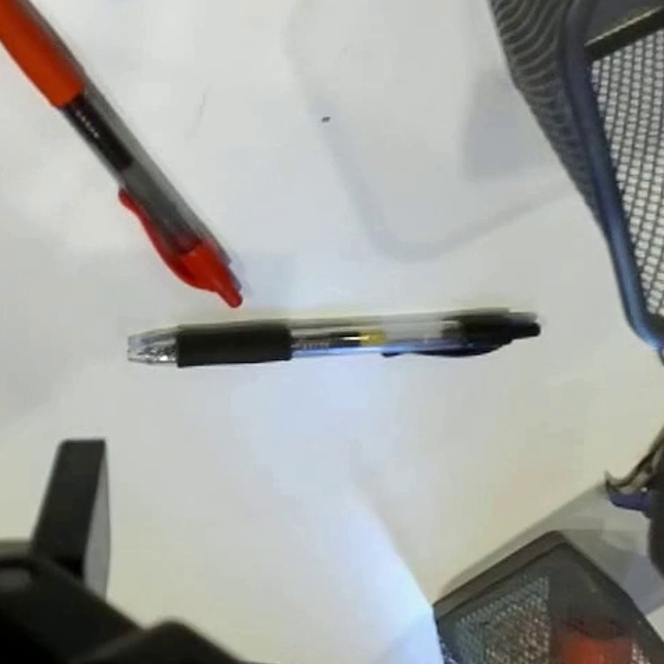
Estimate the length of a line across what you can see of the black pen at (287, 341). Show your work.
Actual size ≈ 14.4 cm
Edge pixels: (127, 349), (541, 330)
Apparent size = √((541 - 127)² + (349 - 330)²) = 414 px
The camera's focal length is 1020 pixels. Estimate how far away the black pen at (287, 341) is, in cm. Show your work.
Depth = focal length · actual size / apparent size = 1020 · 14.4 / 414 = 35.5 cm
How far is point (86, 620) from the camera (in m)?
0.106
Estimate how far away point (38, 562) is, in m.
0.120
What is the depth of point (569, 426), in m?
0.396
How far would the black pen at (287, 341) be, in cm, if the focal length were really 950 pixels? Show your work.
Depth = focal length · actual size / apparent size = 950 · 14.4 / 414 = 33.0 cm
